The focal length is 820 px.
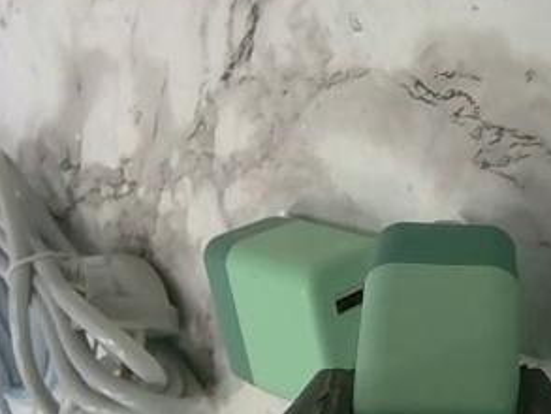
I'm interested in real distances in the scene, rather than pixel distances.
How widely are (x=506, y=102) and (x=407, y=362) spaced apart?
0.184 feet

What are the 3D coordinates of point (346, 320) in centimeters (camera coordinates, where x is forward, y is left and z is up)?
(18.4, -1.6, -2.6)

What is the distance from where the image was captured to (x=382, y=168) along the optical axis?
0.615ft

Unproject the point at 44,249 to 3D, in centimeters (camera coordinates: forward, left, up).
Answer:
(34.9, 8.8, -1.8)

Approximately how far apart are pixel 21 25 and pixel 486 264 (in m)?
0.263

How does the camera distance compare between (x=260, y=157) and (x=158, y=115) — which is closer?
(x=260, y=157)

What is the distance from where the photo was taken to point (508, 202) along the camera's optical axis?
6.19 inches

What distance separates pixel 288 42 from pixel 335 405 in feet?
0.355

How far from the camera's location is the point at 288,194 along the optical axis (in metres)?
0.225

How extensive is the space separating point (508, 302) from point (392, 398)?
0.025 metres

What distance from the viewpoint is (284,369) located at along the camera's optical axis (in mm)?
198

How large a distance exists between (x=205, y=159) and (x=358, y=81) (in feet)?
0.268

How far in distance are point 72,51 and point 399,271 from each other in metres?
0.212

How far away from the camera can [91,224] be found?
0.356 m

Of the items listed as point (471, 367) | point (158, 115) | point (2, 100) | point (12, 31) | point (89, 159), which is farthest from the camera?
point (2, 100)

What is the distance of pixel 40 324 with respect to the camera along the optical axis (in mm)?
331

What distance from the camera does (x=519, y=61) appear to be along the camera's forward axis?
14.5cm

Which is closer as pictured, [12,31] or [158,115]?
[158,115]

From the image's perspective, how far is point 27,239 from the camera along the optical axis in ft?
1.136

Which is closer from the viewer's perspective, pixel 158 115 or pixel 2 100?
pixel 158 115

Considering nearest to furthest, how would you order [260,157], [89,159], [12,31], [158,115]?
[260,157] → [158,115] → [89,159] → [12,31]

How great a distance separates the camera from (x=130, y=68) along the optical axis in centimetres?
28.1

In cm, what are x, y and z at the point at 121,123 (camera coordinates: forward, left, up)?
(30.0, 5.0, 2.8)
